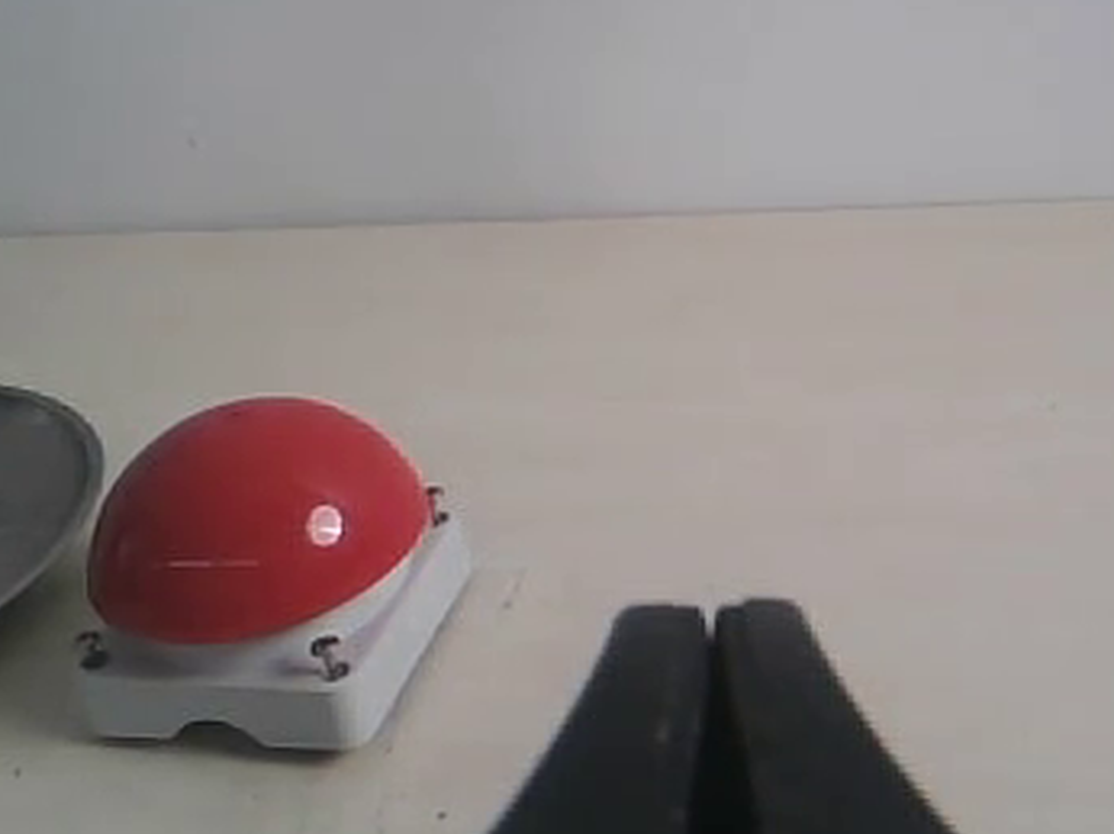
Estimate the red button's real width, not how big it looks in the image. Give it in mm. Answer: 102mm
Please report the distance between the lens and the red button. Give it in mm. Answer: About 405mm from the camera.
